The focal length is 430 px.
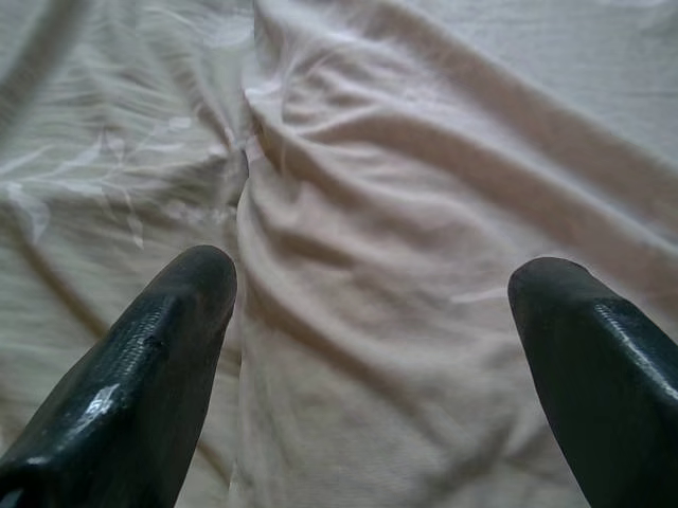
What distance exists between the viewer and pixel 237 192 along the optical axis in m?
0.319

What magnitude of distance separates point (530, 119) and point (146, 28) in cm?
34.7

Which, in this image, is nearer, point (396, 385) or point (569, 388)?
point (569, 388)

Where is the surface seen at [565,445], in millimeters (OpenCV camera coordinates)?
(42, 36, 78)

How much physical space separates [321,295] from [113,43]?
0.328m

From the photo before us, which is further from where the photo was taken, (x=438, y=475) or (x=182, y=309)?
(x=438, y=475)

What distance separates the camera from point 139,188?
11.81 inches

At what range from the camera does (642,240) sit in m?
0.211

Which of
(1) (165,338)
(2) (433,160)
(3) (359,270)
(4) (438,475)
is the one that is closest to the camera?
(1) (165,338)

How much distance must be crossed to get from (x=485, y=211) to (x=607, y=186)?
7.2 cm

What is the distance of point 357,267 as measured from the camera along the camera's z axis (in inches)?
7.96

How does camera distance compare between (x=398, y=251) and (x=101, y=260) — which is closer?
(x=398, y=251)

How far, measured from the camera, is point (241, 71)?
0.381 metres

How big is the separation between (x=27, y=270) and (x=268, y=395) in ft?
0.605

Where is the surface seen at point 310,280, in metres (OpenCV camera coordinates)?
(-0.015, 0.013, 0.205)

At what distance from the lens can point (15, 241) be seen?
0.269 meters

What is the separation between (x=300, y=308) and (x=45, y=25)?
1.181 feet

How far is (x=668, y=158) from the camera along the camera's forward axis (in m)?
0.233

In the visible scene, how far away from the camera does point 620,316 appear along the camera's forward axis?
0.223ft

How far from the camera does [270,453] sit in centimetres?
18.6

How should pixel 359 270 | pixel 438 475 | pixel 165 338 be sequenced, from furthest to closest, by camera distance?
pixel 359 270 > pixel 438 475 > pixel 165 338

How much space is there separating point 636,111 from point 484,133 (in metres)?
0.111

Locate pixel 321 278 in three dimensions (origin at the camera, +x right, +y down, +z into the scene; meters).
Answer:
(-0.010, 0.012, 0.204)
